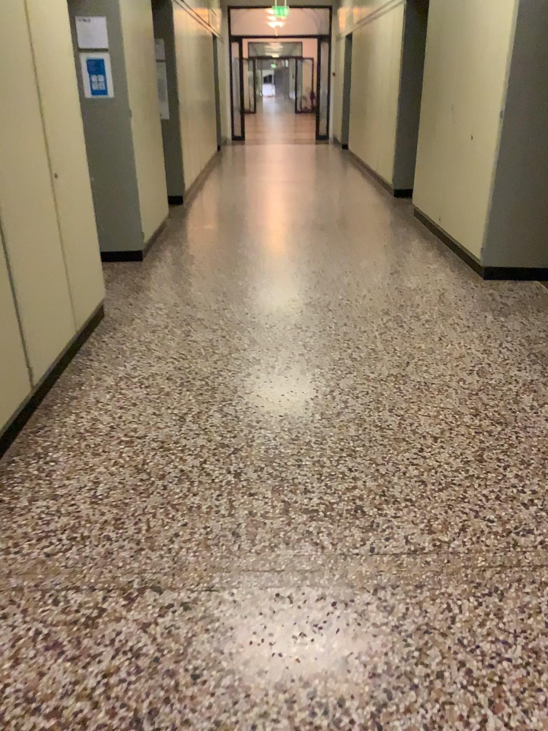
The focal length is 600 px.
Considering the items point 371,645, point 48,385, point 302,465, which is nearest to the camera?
point 371,645

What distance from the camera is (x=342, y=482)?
2.25 metres

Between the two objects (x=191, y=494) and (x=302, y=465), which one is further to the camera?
(x=302, y=465)

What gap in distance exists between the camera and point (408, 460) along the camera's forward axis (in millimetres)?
2377

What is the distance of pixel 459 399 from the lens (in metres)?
2.81

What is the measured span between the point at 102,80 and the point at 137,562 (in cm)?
389

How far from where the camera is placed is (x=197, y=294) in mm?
4176

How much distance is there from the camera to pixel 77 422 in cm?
262

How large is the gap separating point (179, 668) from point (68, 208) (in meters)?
2.32

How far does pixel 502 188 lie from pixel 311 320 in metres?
1.72

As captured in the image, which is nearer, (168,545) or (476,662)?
(476,662)

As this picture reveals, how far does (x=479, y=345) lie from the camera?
336cm

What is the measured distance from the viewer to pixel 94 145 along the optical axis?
4.64 meters

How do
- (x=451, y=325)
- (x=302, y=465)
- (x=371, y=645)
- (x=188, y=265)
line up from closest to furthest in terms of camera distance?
(x=371, y=645) → (x=302, y=465) → (x=451, y=325) → (x=188, y=265)

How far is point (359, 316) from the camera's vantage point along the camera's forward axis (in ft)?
12.3

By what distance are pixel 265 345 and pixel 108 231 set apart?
213cm

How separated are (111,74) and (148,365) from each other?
8.67ft

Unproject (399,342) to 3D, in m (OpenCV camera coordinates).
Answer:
(0.71, -0.08, 3.40)

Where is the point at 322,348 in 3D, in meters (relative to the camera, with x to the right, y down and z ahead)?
(0.28, -0.05, 3.35)

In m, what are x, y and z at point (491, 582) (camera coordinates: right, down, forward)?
(0.65, 0.67, 1.79)

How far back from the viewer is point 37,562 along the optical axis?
1865 mm

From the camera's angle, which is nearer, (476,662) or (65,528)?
(476,662)

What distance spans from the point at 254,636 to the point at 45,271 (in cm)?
193
